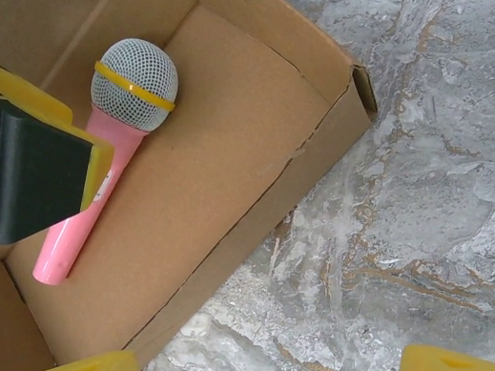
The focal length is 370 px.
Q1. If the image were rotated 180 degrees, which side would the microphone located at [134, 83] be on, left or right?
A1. right

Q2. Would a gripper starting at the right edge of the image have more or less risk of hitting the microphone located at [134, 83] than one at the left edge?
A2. less

